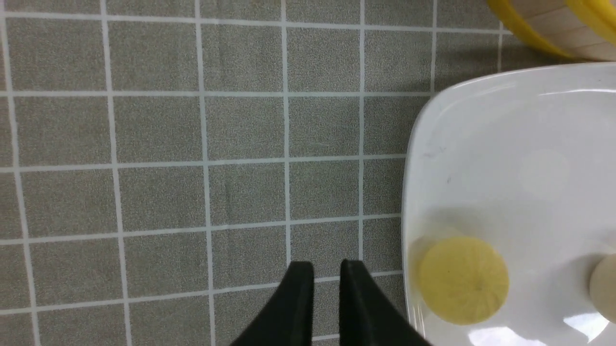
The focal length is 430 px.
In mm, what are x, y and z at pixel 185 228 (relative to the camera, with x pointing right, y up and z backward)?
(-74, -30, -257)

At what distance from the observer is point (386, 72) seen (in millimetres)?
272

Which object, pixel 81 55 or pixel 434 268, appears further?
pixel 434 268

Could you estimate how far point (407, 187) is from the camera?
0.848ft

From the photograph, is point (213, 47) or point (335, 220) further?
point (335, 220)

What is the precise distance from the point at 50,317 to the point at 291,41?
0.210 m

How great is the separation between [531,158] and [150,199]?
246 millimetres

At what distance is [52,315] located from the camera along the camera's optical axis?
0.246 metres

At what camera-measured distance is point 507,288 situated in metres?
0.263

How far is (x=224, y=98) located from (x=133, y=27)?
0.060 meters

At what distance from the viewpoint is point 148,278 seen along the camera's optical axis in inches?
10.06

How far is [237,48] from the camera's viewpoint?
250 mm

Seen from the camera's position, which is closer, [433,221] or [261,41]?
[261,41]

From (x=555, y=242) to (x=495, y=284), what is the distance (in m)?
0.081

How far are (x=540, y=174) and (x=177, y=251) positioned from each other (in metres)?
0.243

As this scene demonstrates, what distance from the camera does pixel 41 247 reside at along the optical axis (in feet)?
0.788

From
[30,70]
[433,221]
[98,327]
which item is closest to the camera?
[30,70]

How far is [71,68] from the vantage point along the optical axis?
0.232 metres

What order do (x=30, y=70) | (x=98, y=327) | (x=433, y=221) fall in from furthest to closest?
(x=433, y=221), (x=98, y=327), (x=30, y=70)

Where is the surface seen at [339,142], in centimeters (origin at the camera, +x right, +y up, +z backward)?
(1.8, 2.3, -27.1)

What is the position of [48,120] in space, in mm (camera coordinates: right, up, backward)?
(-140, 31, -233)

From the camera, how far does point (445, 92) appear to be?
25.2cm

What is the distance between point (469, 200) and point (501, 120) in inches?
2.19
